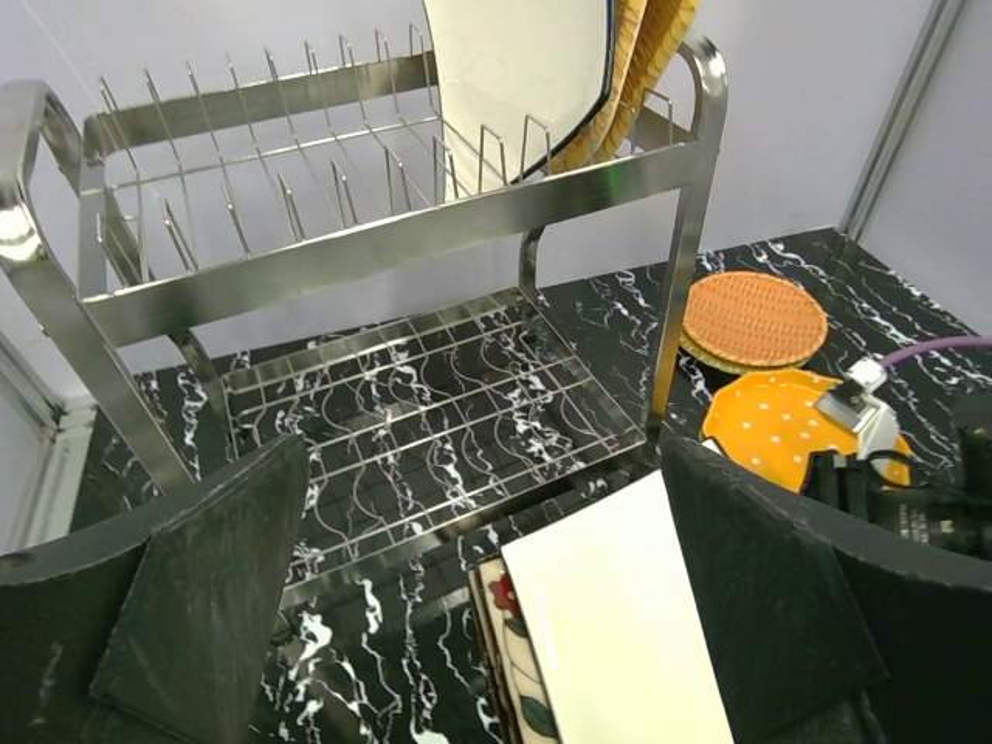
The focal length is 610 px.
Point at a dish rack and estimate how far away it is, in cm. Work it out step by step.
Position in the image: (352, 135)
Edge pixels: (345, 41), (417, 550)
Size in pixels = sqrt((417 - 345)^2 + (550 - 41)^2) = 514 px
Actual size ≈ 50.2 cm
Distance = focal length * actual size / size in pixels = 610 * 50.2 / 514 = 59.6 cm
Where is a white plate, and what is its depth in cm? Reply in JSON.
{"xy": [600, 580], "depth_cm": 52.5}
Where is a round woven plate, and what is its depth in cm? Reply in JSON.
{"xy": [749, 318], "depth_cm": 77.4}
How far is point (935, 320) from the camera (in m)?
0.80
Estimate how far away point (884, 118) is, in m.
0.85
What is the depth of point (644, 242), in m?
0.88
